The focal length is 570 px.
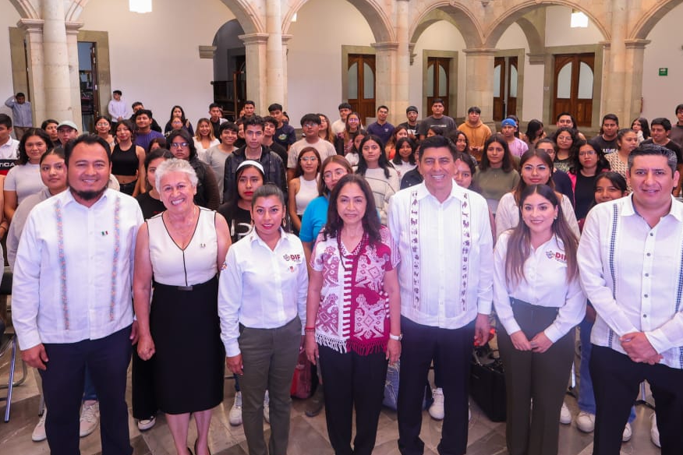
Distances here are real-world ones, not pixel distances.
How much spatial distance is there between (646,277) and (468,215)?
2.57 feet

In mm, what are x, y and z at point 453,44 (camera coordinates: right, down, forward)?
(3661, -5980, 18198)

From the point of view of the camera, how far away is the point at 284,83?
1063cm

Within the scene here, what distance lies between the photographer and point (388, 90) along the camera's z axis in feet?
40.6

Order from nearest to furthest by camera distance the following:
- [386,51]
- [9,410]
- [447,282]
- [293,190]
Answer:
1. [447,282]
2. [9,410]
3. [293,190]
4. [386,51]

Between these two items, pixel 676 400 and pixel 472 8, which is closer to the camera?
pixel 676 400

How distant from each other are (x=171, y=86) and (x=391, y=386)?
1157cm

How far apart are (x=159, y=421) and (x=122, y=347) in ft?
3.18

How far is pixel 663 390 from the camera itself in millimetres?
2306

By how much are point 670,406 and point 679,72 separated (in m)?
14.0

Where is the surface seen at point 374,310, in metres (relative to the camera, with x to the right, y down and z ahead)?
(0.15, 0.37, 2.60)

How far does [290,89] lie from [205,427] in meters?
12.8

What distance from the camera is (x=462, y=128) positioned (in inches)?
298

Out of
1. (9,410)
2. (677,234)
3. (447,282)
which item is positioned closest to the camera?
(677,234)

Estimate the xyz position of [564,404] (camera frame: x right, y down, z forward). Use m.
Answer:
(1.37, 1.09, 3.47)

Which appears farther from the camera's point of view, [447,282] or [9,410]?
[9,410]

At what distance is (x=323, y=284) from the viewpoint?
2635 mm

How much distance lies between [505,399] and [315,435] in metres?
1.09

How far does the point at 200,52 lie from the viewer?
44.7ft

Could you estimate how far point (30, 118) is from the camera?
454 inches

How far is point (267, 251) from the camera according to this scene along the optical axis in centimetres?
260

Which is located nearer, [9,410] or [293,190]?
[9,410]

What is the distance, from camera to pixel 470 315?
265cm
